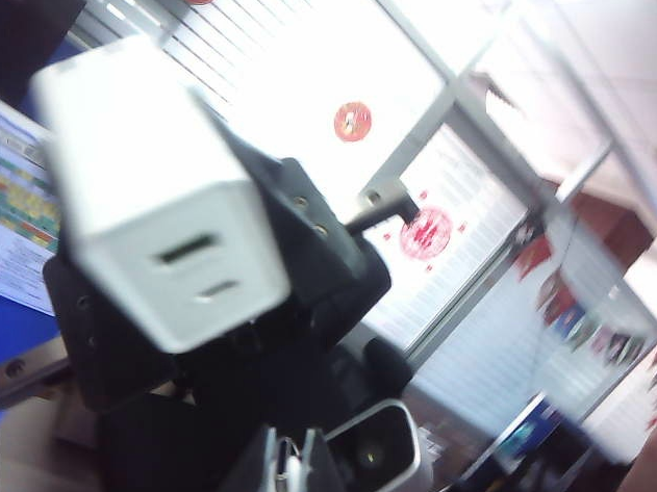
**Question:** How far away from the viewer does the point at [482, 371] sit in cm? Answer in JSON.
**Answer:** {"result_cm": 231}

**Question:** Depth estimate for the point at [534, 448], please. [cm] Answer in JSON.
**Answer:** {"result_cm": 237}

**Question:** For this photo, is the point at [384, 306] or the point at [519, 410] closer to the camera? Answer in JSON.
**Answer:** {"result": "point at [384, 306]"}

